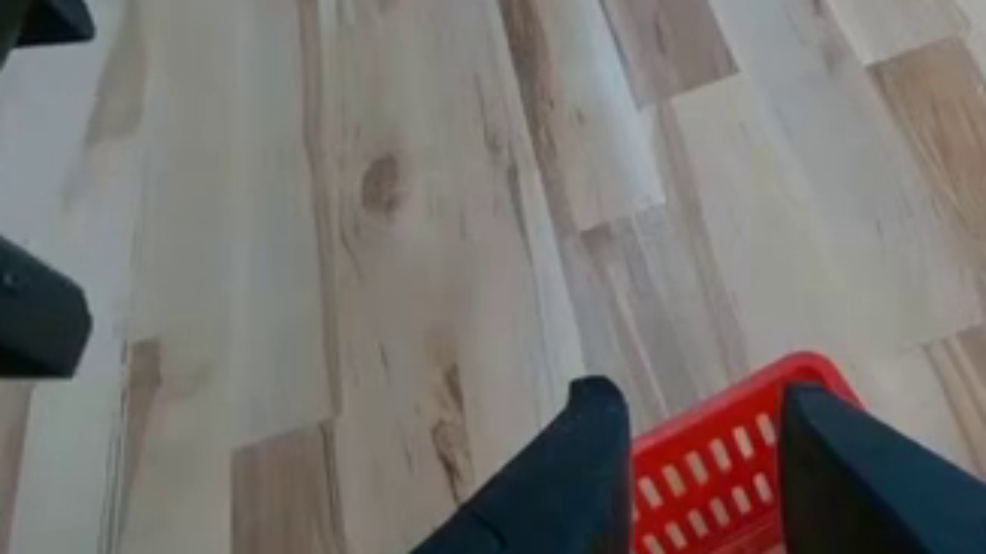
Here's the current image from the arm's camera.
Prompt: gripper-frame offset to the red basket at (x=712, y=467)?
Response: right 1.2 centimetres; down 8.8 centimetres; forward 12.6 centimetres

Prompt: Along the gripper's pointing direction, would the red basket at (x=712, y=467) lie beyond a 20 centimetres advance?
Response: no

